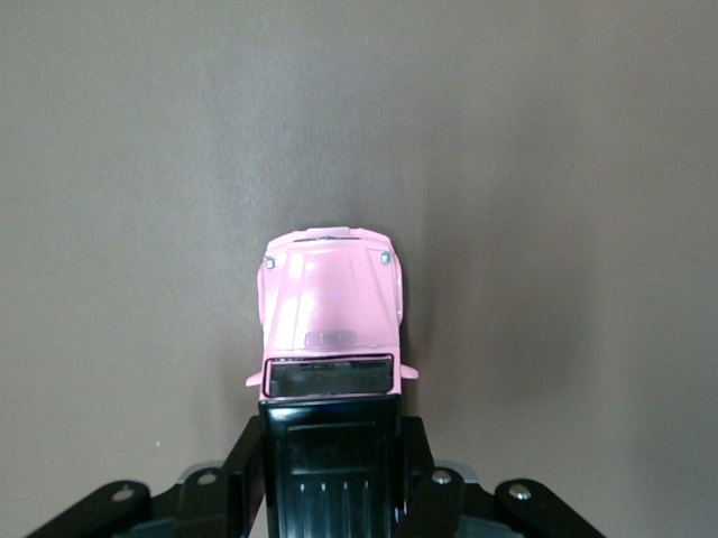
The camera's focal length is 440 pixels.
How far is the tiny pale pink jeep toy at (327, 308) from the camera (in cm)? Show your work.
True size ≈ 5.7 cm
Edge pixels: (324, 227), (332, 395)
Apparent size = √((332 - 324)² + (395 - 227)²) = 168 px
Distance from the camera = focal length × true size / apparent size = 440 × 5.7 / 168 = 14.9 cm
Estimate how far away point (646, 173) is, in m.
0.172
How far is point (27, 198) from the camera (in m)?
0.170
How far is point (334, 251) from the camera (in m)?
0.147
